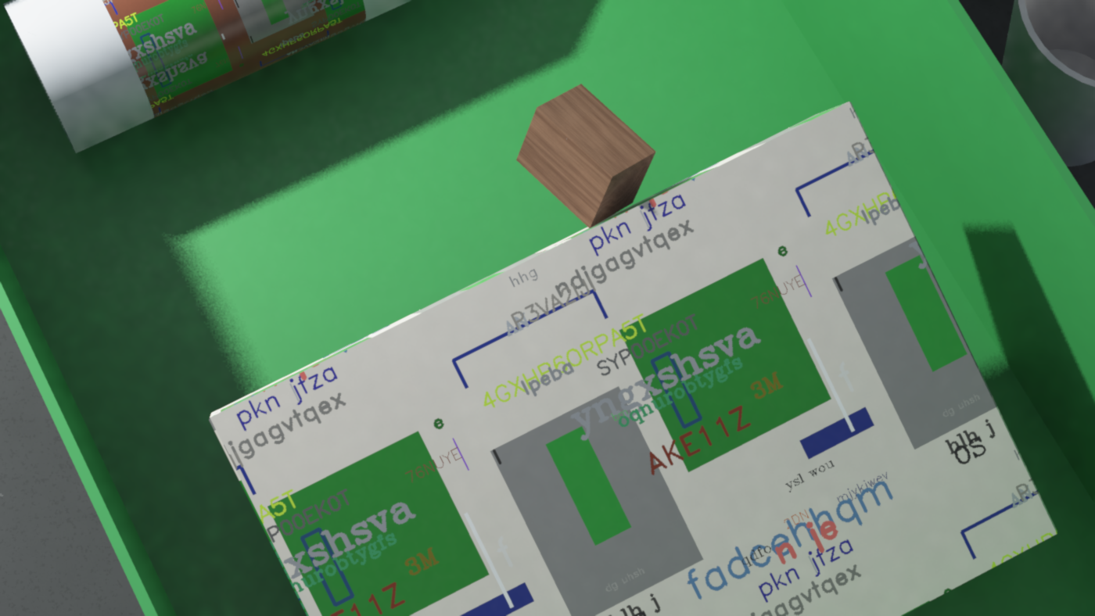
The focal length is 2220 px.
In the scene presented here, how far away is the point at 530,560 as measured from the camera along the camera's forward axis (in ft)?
2.95

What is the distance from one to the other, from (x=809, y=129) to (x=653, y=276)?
90mm

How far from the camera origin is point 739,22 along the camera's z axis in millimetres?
1092

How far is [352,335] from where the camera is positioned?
40.69 inches

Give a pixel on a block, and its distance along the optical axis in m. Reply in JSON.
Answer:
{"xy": [585, 155], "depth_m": 0.904}

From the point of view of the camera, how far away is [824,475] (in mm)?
916

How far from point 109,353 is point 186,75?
0.13m

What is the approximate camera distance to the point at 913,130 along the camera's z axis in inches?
39.83

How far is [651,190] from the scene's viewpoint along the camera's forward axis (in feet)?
3.48

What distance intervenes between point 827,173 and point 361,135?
0.839 ft

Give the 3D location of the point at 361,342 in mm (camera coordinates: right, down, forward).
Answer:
(-75, 14, 891)

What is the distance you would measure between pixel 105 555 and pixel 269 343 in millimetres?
122

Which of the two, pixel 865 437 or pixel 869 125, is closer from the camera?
pixel 865 437

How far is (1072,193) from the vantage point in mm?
883

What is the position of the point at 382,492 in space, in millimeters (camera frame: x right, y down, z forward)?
(-66, 74, 891)

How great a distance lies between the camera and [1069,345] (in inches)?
37.62

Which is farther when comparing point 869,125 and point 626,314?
point 869,125

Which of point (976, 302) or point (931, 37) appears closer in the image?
point (931, 37)
